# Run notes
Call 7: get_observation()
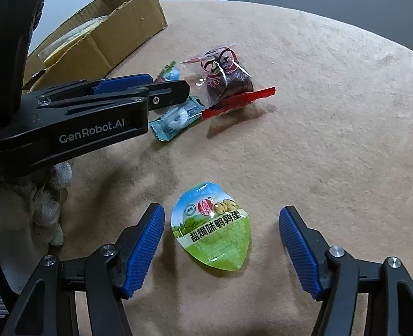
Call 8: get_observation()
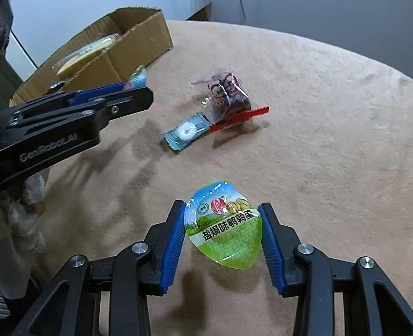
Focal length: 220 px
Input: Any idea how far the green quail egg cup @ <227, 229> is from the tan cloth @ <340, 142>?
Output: 13.6 centimetres
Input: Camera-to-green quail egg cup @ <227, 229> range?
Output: 10.8 centimetres
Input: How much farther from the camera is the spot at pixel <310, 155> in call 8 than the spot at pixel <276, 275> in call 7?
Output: 5.9 centimetres
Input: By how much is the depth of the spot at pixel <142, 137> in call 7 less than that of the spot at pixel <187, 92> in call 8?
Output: 5.8 centimetres
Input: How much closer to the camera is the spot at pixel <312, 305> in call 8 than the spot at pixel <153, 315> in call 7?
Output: 6.5 centimetres
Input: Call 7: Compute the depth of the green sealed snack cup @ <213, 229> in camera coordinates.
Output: 11.0 centimetres
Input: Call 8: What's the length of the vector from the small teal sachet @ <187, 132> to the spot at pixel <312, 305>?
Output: 17.3 centimetres
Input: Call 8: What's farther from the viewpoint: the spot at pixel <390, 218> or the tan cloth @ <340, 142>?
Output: The tan cloth @ <340, 142>
